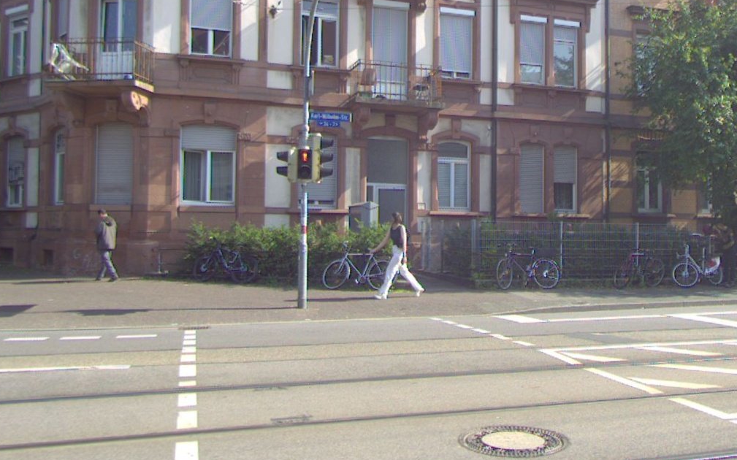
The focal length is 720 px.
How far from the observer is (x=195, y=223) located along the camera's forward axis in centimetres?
1829

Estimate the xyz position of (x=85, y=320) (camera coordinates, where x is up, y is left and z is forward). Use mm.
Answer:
(-1320, 4276, 11396)

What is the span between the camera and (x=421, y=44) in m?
20.7

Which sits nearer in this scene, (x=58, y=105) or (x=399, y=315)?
(x=399, y=315)

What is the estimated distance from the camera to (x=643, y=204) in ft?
75.2

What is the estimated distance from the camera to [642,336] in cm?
886

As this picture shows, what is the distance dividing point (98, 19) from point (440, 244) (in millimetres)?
10580

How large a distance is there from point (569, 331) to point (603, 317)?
5.87 feet

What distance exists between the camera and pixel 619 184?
22.5 m

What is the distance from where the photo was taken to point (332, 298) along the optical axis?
45.7ft

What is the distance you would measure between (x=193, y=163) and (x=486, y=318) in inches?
446

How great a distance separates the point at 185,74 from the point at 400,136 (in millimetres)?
6145

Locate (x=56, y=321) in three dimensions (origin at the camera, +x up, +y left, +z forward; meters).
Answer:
(-1.29, 4.56, 11.06)

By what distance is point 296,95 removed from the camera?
64.3ft

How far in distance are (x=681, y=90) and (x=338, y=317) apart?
11016 mm

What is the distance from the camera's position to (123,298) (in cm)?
1371

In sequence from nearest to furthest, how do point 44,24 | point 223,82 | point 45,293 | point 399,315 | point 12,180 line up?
1. point 399,315
2. point 45,293
3. point 223,82
4. point 44,24
5. point 12,180

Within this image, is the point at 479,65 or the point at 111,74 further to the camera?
the point at 479,65

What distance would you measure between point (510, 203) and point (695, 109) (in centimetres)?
613

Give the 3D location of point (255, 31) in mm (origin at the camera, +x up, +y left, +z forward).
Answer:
(5114, 2993, 19288)

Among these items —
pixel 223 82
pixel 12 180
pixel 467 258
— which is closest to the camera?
pixel 467 258

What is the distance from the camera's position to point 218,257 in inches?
701

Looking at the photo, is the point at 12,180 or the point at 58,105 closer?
the point at 58,105
